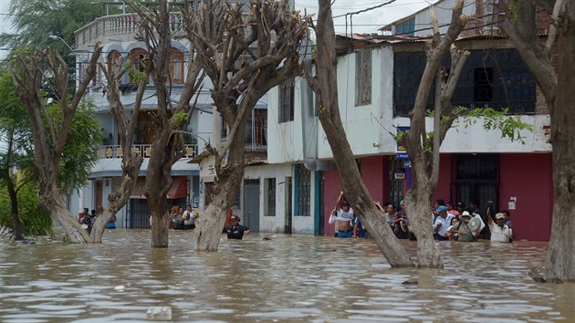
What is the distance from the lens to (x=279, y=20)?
992 inches

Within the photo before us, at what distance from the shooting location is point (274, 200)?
46.8 m

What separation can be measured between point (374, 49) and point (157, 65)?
36.9ft

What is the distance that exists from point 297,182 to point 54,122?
13715 millimetres

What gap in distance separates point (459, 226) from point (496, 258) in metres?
9.68

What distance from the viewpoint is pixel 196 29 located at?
1027 inches

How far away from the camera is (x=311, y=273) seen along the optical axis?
58.6 feet

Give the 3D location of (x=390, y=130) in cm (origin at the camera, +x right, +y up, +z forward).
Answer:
(322, 99, 3634)

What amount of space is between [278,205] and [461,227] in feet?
45.9

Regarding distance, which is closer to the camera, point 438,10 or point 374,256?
point 374,256

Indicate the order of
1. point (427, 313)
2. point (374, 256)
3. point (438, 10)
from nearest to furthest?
point (427, 313) < point (374, 256) < point (438, 10)

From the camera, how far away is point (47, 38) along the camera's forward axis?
6681cm

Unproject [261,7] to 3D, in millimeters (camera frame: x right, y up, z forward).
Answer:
(-559, 3303, 24875)

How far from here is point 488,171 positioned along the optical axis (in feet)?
120

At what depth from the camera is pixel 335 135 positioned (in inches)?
702

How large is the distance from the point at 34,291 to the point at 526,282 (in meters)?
6.77

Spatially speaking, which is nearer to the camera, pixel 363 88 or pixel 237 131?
pixel 237 131

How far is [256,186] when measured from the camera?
49.1 m

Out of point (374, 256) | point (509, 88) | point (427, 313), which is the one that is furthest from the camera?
point (509, 88)

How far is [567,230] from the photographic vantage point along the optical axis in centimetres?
1505

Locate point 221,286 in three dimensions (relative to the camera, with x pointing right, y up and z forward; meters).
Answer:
(-0.85, -1.61, 14.95)

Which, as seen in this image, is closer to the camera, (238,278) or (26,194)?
(238,278)

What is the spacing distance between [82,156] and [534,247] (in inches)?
541
